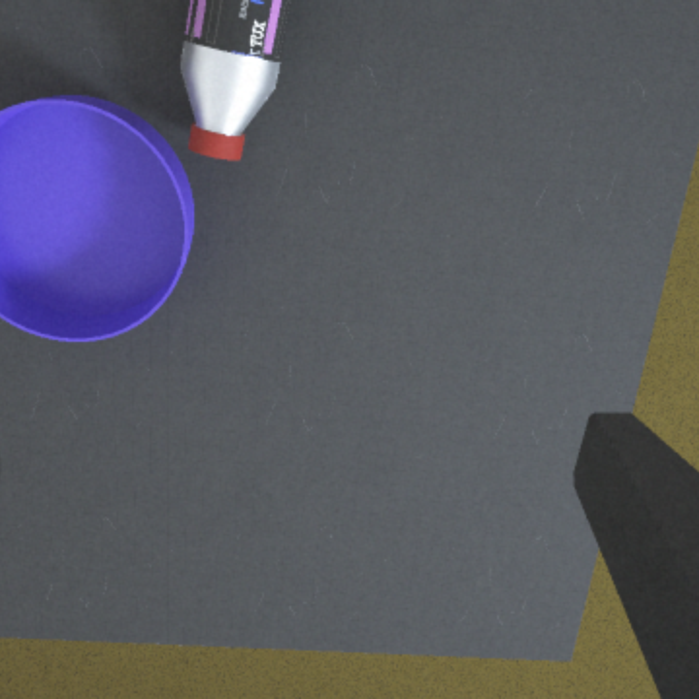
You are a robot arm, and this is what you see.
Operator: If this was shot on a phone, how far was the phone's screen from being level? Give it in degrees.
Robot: 23
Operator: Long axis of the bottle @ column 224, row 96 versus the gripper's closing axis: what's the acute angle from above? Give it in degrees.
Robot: 79
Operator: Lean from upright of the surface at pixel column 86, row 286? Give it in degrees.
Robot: 90
